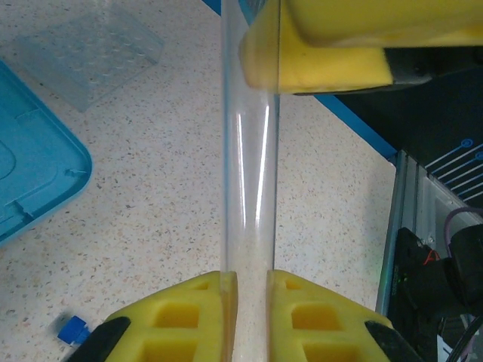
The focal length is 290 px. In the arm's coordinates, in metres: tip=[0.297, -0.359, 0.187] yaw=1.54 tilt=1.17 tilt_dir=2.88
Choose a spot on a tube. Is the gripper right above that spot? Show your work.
Tube: pixel (250, 256)
Spot straight below the gripper: (135, 348)
Gap right in the image: about -0.013 m (measured parallel to the ground, though from here the point appears right of the landing spot)
Gap up in the image: about -0.001 m
Image right, in the arm's axes = (cos(yaw), sin(yaw)) = (cos(1.54), sin(1.54)) = (0.031, 1.000)
Image up, in the arm's axes = (-sin(yaw), cos(yaw)) = (-1.000, 0.031)
Move = gap right * image right + gap up * image up = -0.013 * (0.031, 1.000) + (-0.001) * (-1.000, 0.031) = (0.001, -0.013) m
Target = tip + move = (0.297, -0.359) + (0.001, -0.013) = (0.298, -0.372) m
Distance to move = sqrt(0.001^2 + (-0.013)^2) = 0.013 m
Lined up (within 0.02 m)? 0.013 < 0.02, so yes
